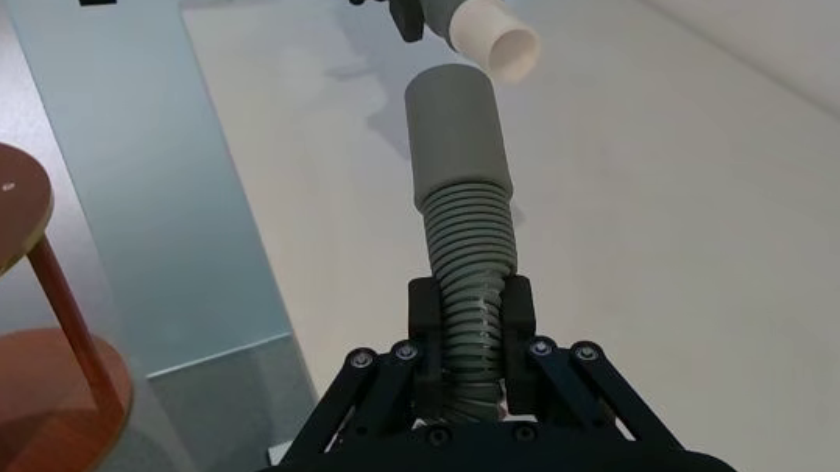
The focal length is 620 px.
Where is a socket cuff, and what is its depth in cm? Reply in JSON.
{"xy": [455, 130], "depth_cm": 18.5}
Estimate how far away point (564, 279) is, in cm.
38.1
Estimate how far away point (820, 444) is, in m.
0.29
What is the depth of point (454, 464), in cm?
11.3
